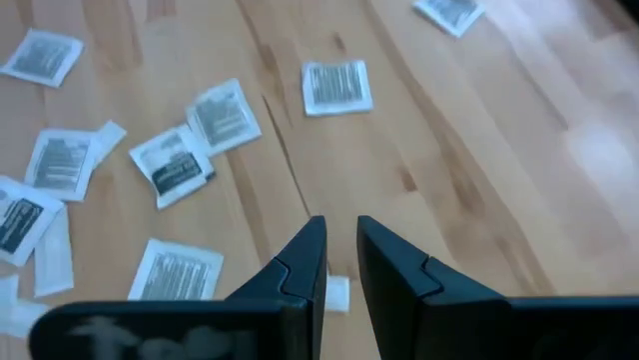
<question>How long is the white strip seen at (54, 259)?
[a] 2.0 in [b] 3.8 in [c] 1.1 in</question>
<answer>a</answer>
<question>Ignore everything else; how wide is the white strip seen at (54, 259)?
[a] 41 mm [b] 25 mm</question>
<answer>b</answer>
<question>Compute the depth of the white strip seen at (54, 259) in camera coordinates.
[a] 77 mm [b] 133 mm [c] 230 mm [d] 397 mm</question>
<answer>c</answer>
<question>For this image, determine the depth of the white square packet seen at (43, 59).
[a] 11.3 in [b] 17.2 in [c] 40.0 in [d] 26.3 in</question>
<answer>a</answer>
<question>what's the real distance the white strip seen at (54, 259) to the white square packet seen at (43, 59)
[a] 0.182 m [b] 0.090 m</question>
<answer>a</answer>
